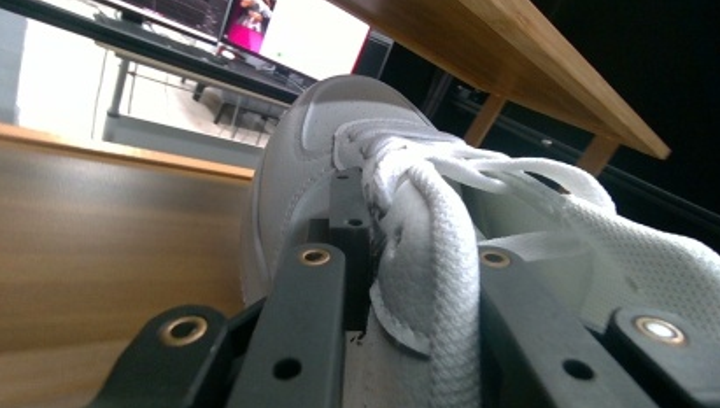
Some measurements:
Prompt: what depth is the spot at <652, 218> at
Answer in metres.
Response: The camera sees the spot at <652, 218> at a depth of 1.035m.

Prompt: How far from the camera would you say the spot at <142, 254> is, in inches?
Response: From the viewpoint of this photo, the spot at <142, 254> is 8.3in away.

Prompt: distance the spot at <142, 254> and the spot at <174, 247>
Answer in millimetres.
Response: Straight-line distance, the spot at <142, 254> to the spot at <174, 247>: 21mm.

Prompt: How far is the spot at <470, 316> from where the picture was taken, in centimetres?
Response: Seen from the camera, the spot at <470, 316> lies at a depth of 7.0cm.

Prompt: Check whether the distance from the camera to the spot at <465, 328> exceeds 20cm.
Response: Nope

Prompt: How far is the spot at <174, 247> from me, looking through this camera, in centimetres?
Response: The camera sees the spot at <174, 247> at a depth of 22.8cm.

